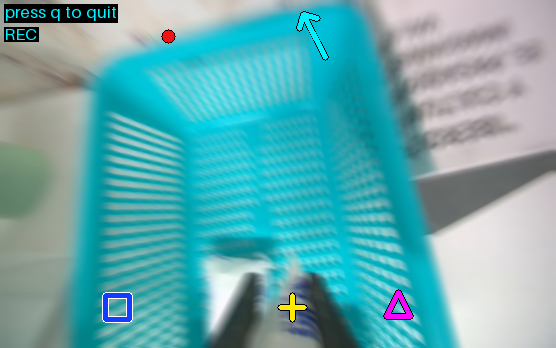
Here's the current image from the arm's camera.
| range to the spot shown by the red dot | 307 mm |
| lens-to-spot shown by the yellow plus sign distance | 74 mm |
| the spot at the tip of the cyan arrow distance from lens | 180 mm |
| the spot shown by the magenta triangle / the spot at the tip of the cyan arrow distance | 243 mm |
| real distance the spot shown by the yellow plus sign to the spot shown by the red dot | 386 mm |
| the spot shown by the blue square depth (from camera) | 170 mm |
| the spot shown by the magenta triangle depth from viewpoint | 150 mm |
